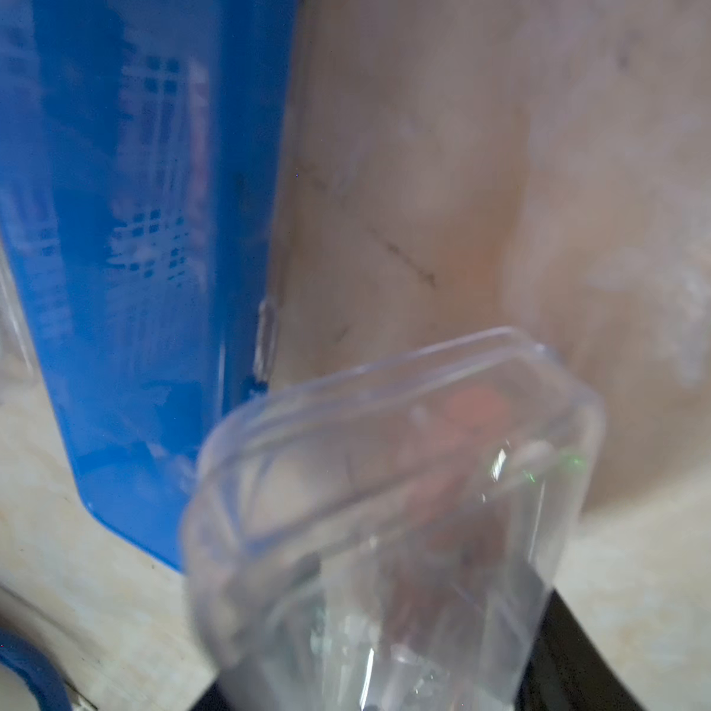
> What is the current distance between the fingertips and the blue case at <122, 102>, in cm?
10.1 cm from the fingertips.
